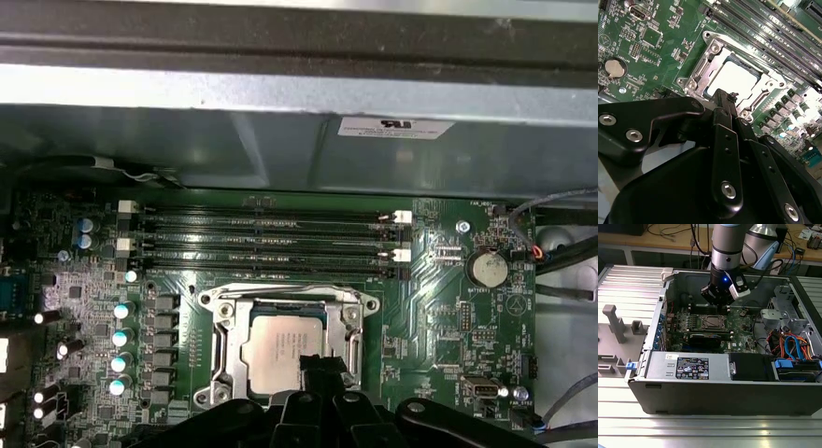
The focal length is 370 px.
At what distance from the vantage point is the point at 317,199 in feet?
0.695

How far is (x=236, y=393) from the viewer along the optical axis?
0.658 ft

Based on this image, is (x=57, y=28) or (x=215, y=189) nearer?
(x=57, y=28)

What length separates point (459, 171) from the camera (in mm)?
154

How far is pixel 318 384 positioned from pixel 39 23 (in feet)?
0.404

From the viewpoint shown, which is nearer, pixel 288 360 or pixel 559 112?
pixel 559 112

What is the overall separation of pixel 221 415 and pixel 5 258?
157 millimetres

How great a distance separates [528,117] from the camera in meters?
0.066

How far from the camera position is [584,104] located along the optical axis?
6.6cm

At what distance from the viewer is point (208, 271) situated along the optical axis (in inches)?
8.28

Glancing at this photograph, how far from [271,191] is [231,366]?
0.100 meters

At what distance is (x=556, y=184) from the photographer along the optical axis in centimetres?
17.3

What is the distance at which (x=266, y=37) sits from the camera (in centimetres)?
6.4

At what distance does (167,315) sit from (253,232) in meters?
0.066

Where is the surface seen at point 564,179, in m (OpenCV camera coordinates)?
(0.119, -0.022, 0.164)

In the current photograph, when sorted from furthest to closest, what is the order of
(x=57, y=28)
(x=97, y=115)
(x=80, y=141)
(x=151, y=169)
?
(x=151, y=169)
(x=80, y=141)
(x=97, y=115)
(x=57, y=28)

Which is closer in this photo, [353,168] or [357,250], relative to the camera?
[353,168]

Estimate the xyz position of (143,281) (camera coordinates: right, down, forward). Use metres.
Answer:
(-0.088, 0.030, 0.210)

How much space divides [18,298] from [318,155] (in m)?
0.189

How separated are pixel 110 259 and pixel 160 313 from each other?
4.2cm

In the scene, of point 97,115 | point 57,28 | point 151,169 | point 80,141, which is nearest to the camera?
point 57,28

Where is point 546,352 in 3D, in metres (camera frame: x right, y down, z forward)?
(0.153, 0.076, 0.226)

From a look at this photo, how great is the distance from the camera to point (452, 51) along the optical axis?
0.211 feet
